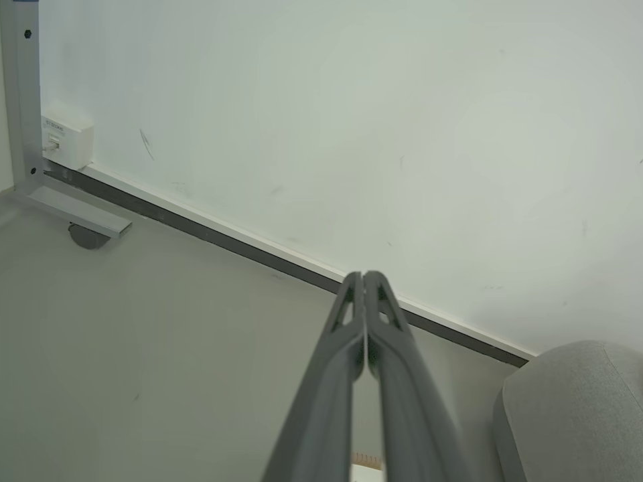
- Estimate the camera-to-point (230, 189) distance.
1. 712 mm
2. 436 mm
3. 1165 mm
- 1.
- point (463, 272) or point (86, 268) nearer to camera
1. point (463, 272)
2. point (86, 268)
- 2.
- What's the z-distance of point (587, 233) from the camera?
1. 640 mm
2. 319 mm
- 1.
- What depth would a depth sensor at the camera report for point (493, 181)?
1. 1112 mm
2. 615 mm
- 2.
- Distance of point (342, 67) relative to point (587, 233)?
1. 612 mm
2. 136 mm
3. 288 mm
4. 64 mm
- 1.
